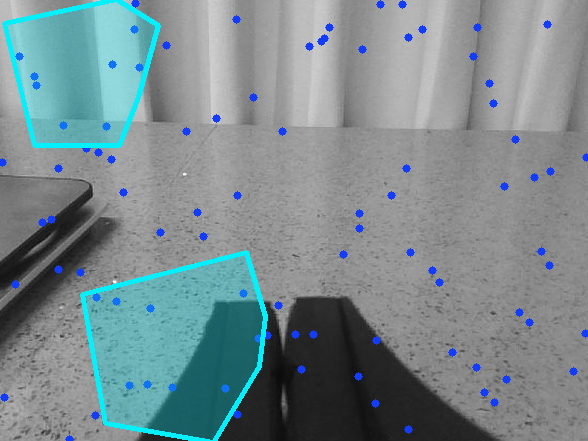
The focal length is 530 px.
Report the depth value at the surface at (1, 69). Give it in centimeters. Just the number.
72.5

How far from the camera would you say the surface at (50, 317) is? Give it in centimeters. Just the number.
29.4

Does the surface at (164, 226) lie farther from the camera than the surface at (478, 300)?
Yes.

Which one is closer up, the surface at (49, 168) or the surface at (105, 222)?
surface at (105, 222)

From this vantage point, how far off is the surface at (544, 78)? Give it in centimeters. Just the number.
66.9

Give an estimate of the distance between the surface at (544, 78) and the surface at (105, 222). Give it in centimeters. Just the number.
55.4

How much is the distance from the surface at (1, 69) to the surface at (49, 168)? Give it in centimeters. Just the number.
30.5

